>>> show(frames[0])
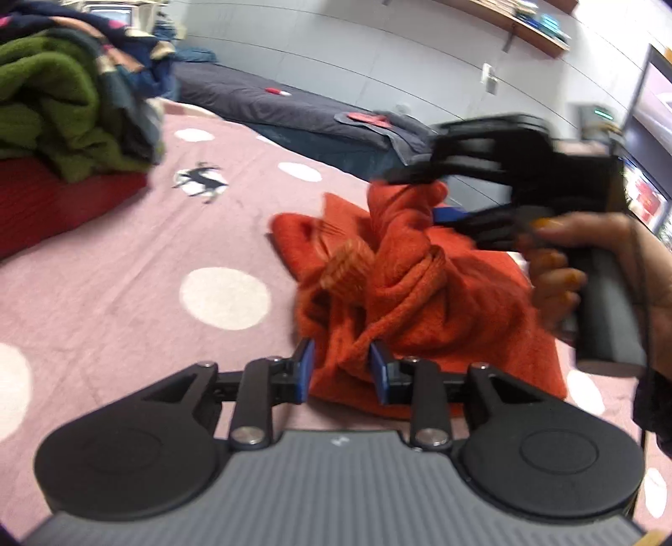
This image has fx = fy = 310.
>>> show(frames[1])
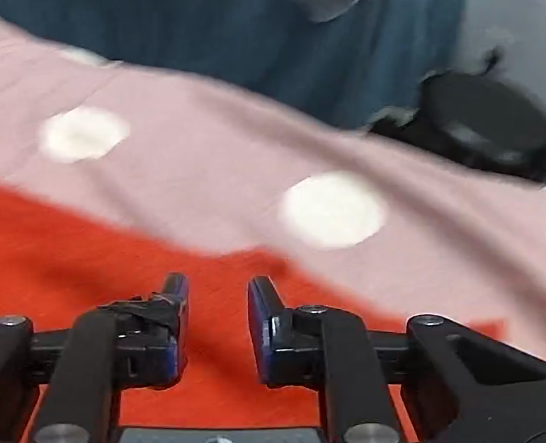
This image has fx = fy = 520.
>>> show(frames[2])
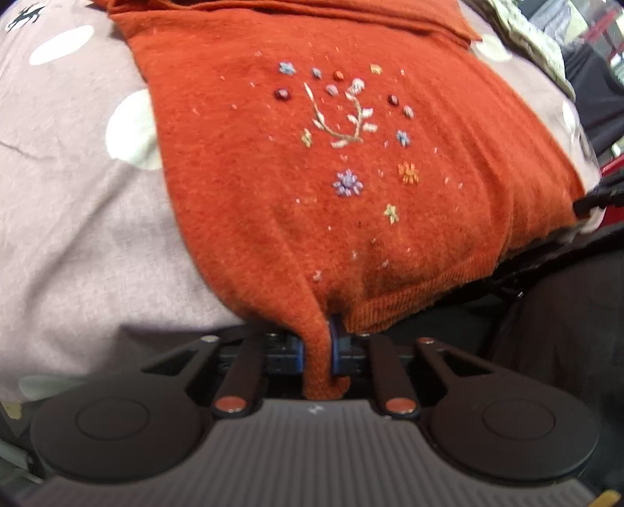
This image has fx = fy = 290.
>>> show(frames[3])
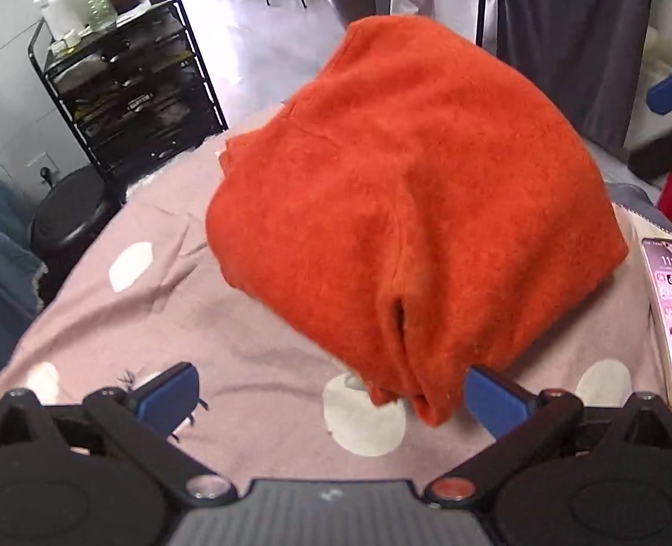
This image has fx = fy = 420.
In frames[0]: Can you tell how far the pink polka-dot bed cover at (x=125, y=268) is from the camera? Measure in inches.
7.7 inches
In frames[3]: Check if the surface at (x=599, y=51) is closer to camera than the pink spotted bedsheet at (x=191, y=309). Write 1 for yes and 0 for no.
0
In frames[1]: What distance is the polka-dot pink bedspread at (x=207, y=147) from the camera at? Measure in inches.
15.8 inches
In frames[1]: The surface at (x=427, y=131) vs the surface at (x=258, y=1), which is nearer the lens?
the surface at (x=258, y=1)
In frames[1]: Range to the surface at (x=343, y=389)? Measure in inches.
2.9 inches
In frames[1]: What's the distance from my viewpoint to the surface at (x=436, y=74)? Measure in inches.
41.1 inches
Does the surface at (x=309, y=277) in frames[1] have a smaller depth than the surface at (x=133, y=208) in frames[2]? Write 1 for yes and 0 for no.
0
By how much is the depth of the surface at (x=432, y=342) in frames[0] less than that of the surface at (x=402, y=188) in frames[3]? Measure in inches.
1.0 inches
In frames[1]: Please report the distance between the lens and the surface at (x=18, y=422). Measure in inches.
2.9 inches
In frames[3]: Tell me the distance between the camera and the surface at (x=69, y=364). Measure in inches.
15.2 inches
